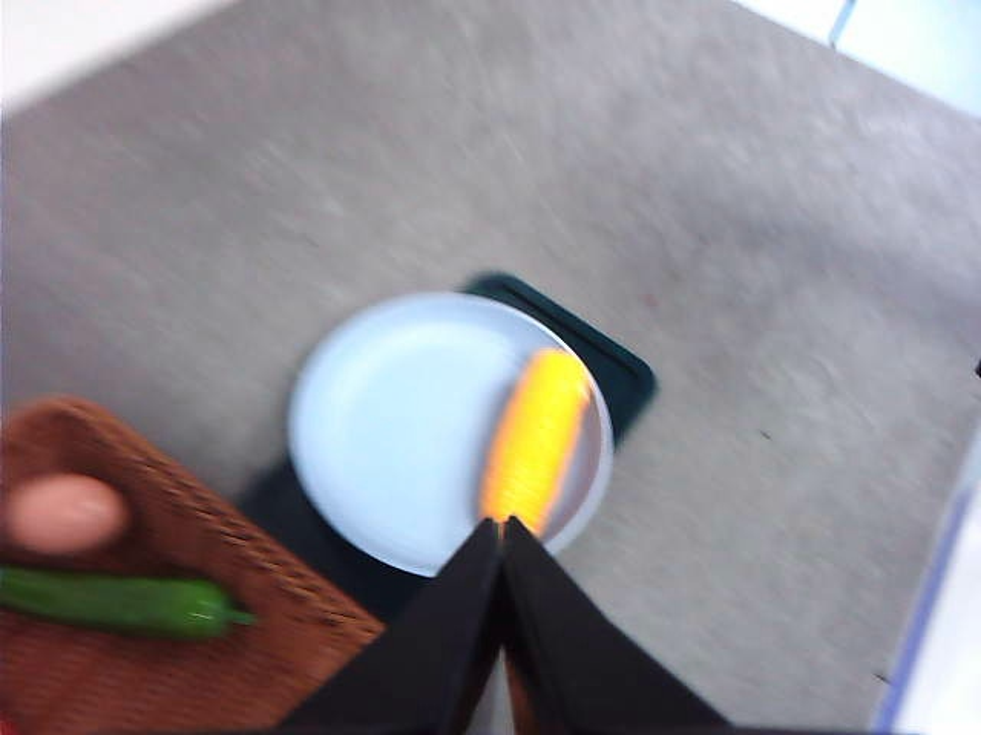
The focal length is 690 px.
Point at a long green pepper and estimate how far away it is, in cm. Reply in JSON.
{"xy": [121, 602], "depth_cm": 35.8}
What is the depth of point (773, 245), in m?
0.62
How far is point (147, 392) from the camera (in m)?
0.47
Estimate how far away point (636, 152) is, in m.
0.67
